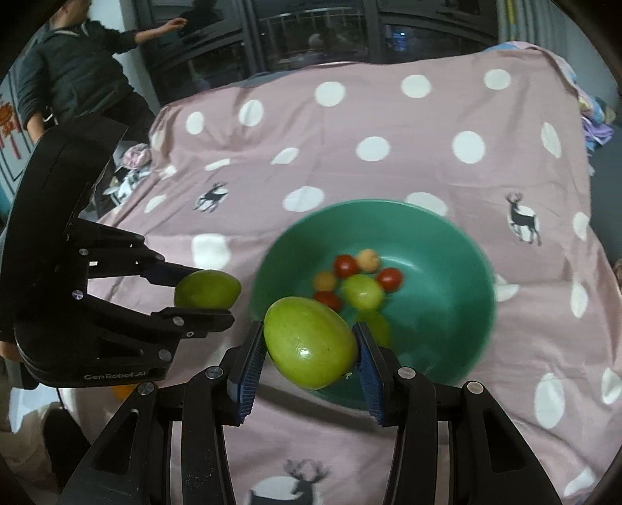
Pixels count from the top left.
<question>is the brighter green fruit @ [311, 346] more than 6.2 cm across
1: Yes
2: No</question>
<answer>2</answer>
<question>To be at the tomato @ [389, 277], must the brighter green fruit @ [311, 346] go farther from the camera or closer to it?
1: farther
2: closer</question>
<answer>1</answer>
